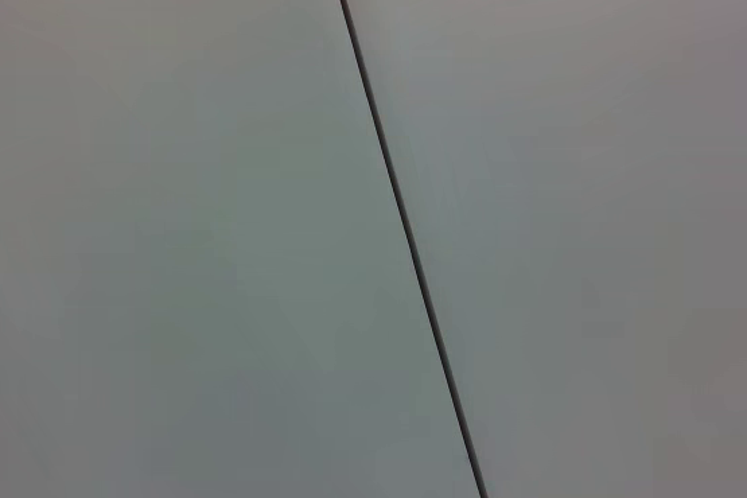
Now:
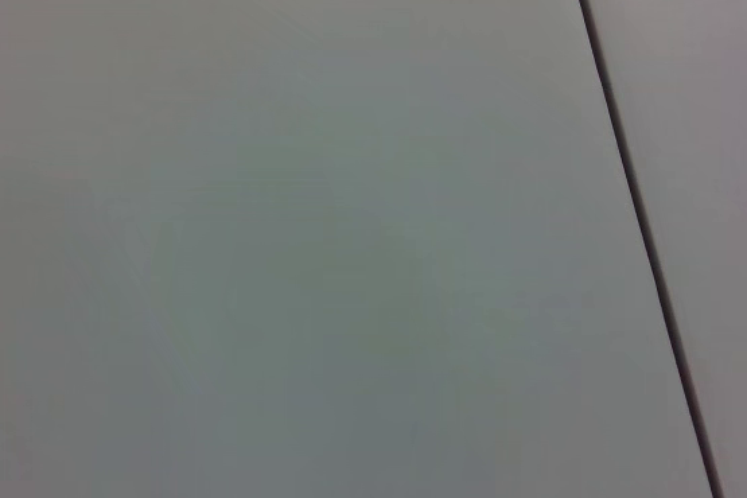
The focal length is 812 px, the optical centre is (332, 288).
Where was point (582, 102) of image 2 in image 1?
[357, 123]
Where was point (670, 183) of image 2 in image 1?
[421, 184]
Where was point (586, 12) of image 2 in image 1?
[358, 56]
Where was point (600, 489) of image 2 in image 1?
[377, 409]
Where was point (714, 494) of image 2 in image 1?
[456, 409]
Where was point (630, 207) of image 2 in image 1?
[393, 202]
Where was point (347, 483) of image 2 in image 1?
[185, 420]
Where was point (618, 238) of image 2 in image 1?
[385, 225]
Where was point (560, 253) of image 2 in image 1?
[345, 236]
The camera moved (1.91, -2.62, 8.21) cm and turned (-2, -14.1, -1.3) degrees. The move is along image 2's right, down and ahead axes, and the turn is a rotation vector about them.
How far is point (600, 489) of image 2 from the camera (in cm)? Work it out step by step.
Match in image 1: (377, 409)
Lens distortion: small
With the camera's turn undone = (377, 409) rotated by (2, 14.1, 1.3) degrees = (581, 388)
Shift in y = 388 - 489 = -101 px
Pixels from centre = 388 - 288 = 100 px
Depth = (focal length * move down - pixels from centre * move ahead) / shift = (812 * (-2.62) - 100 * 8.21) / (-101) = (-2127.44 - 821) / (-101) = -2948.44 / (-101) = 29.2 cm
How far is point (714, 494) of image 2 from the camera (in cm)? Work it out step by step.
Match in image 1: (456, 409)
Lens distortion: small
With the camera's turn undone = (456, 409) rotated by (2, 14.1, 1.3) degrees = (669, 393)
Shift in y = 393 - 494 = -101 px
Pixels from centre = 393 - 288 = 105 px
Depth = (focal length * move down - pixels from centre * move ahead) / shift = (812 * (-2.62) - 105 * 8.21) / (-101) = (-2127.44 - 862.05) / (-101) = -2989.49 / (-101) = 29.6 cm
